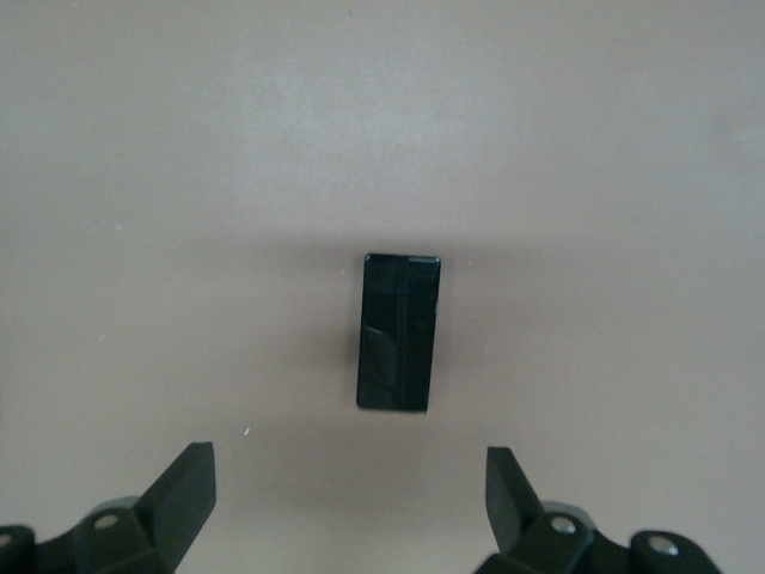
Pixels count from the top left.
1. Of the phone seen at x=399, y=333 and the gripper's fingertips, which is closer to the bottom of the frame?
the gripper's fingertips
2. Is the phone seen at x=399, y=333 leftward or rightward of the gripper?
right
